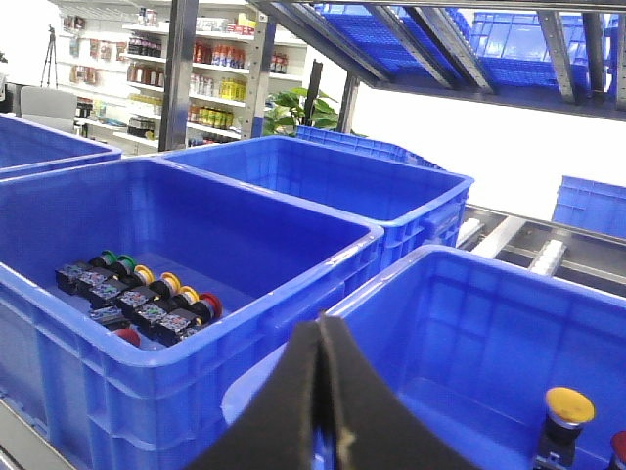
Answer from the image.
Seen from the camera, the spot at pixel 67,206 lies further off than the spot at pixel 382,337 by about 22.0 centimeters.
The estimated depth of the spot at pixel 150,445 from the camera is 32.8 centimeters.
In camera coordinates, the spot at pixel 458,418 has a depth of 49.6 centimeters.
The segment joining the spot at pixel 184,165 and the spot at pixel 539,408 has a length of 54.4 centimeters.
The z-distance from the camera to the spot at pixel 184,165 is 71.3 centimeters.
For the spot at pixel 67,174 versus the spot at pixel 539,408, the deeper object is the spot at pixel 67,174.
The Euclidean distance from the spot at pixel 67,174 to the spot at pixel 382,337 measures 47.3 centimeters.
Measured in 3D, the distance from the spot at pixel 67,206 to the spot at pixel 150,445 is 43.4 centimeters.
